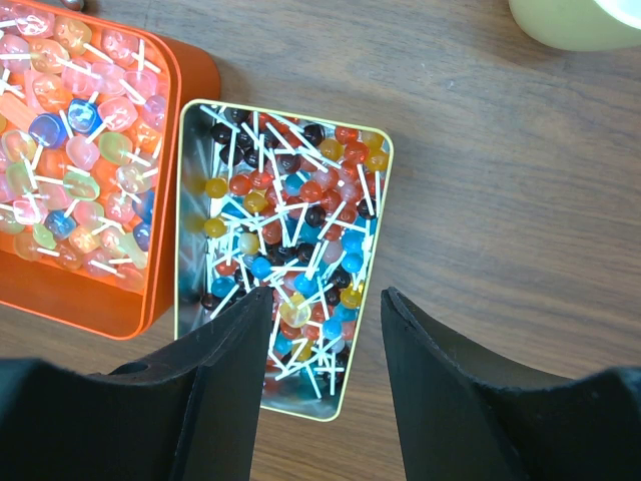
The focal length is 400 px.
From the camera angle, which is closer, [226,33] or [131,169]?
[226,33]

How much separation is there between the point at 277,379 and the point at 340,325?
61 millimetres

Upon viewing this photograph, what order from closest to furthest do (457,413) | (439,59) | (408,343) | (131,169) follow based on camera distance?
(457,413) < (408,343) < (439,59) < (131,169)

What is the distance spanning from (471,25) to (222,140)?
159 millimetres

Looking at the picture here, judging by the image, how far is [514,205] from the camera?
0.812ft

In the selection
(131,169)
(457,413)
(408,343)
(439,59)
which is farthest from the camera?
(131,169)

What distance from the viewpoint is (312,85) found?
24.0 centimetres

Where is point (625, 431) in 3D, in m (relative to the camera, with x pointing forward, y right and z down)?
(0.032, 0.025, 0.015)

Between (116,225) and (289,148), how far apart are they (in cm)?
14.4

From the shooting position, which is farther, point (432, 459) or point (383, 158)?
point (383, 158)

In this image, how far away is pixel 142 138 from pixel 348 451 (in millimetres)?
291

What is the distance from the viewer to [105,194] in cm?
27.9

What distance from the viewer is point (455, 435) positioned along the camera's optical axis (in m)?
0.07

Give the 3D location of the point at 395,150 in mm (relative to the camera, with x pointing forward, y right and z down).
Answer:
(246, 42, -60)

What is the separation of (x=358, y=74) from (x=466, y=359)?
20.0 cm

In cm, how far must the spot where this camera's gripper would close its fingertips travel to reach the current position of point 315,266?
10.7

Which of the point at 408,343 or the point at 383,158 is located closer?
the point at 408,343

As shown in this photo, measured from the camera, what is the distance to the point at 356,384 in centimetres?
30.9

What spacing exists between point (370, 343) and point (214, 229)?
13.9cm

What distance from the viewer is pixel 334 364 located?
0.907 feet

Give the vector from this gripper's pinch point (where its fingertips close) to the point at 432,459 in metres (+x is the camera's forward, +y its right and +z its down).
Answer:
(-0.070, 0.022, 0.025)

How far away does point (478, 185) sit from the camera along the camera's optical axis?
0.25m

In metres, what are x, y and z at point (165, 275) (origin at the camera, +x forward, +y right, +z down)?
(0.247, -0.102, 0.018)

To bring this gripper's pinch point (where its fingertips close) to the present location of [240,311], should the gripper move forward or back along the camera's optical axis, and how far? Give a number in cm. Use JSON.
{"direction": "back", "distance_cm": 3.5}

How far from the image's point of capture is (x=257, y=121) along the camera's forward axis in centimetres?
23.0

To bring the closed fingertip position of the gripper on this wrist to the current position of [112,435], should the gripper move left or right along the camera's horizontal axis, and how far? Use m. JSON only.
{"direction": "left", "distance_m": 0.025}

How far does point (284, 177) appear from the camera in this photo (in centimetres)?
25.1
